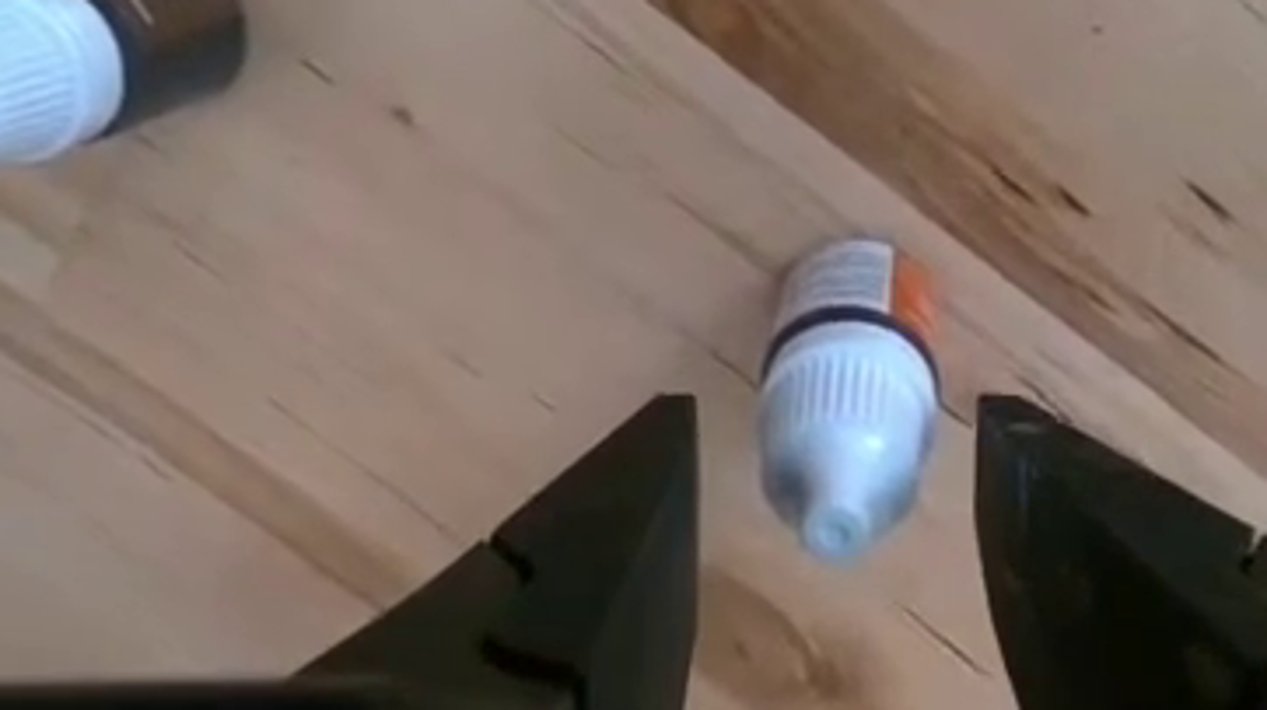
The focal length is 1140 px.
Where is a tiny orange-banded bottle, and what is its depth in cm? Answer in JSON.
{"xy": [834, 389], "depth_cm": 10.6}
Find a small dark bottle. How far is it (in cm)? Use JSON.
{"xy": [33, 57], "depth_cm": 10.7}
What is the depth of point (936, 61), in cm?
12.9
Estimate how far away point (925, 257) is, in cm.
13.7
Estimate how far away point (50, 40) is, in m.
0.109
